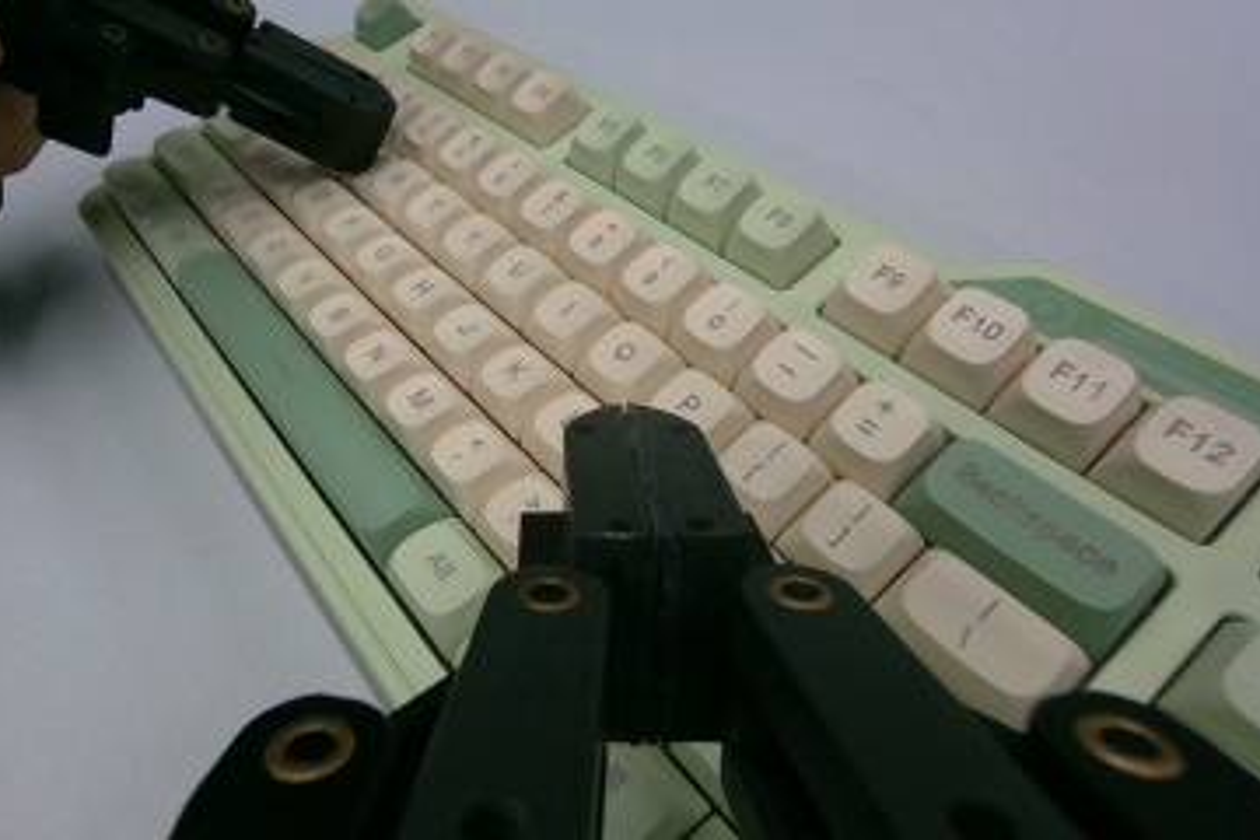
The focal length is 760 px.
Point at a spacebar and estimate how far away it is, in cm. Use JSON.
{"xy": [376, 491], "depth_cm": 15.2}
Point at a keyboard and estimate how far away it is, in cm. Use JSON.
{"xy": [999, 449], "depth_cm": 13.2}
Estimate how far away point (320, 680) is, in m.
0.159
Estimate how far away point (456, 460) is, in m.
0.151
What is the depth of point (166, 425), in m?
0.212
